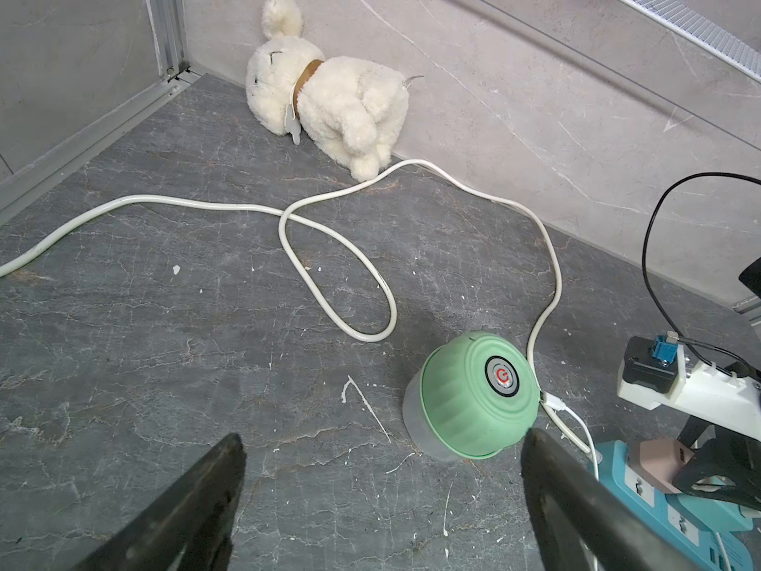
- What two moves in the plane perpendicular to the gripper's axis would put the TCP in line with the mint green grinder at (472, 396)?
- You'd move 63 millimetres right and 89 millimetres down.
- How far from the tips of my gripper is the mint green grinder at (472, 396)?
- About 151 millimetres straight-line.
